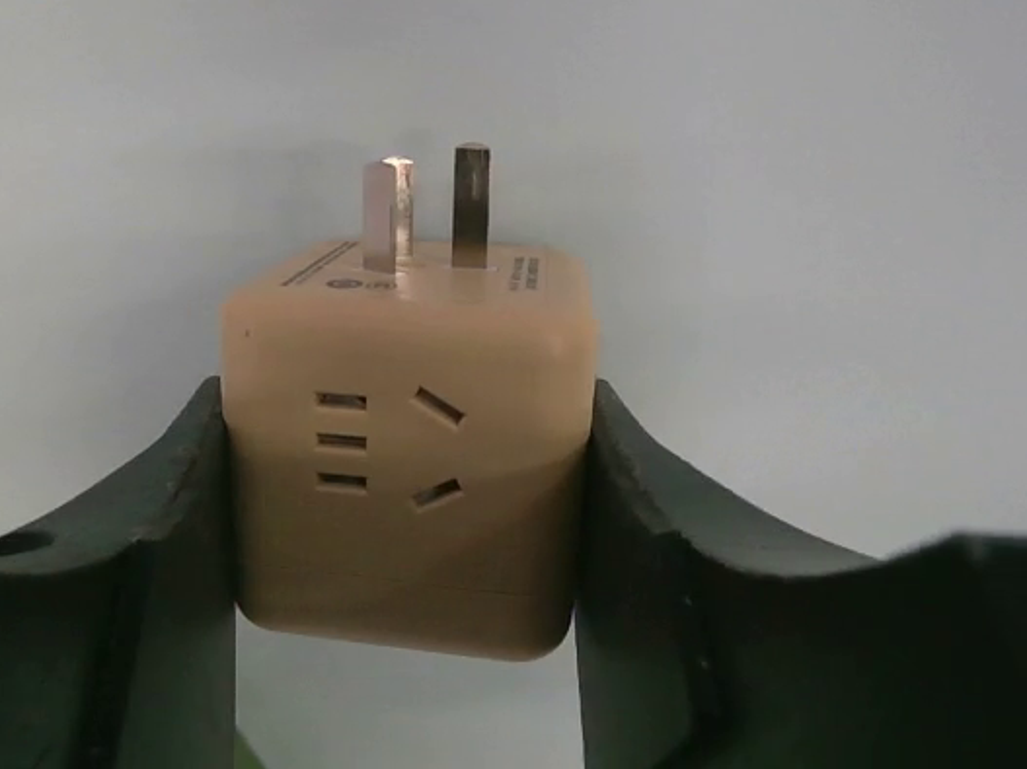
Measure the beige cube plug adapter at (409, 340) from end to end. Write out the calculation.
Physical span ≈ 7.7 cm
Edge pixels: (409, 162), (409, 647)
Span in the image = 647 − 162 = 485 px
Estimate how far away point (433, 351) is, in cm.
10.1
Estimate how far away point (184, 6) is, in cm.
16.1
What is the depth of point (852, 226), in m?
0.146
